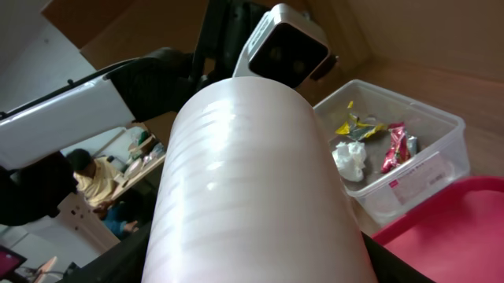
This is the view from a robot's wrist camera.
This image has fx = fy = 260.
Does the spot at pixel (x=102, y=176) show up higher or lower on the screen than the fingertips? In the photo, the spot at pixel (x=102, y=176) appears higher than the fingertips.
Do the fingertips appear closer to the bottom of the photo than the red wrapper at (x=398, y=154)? Yes.
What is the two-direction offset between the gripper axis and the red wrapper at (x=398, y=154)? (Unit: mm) The gripper should go 259 mm right and 136 mm down.
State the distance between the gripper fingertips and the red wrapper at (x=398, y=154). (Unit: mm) Looks like 438 mm.
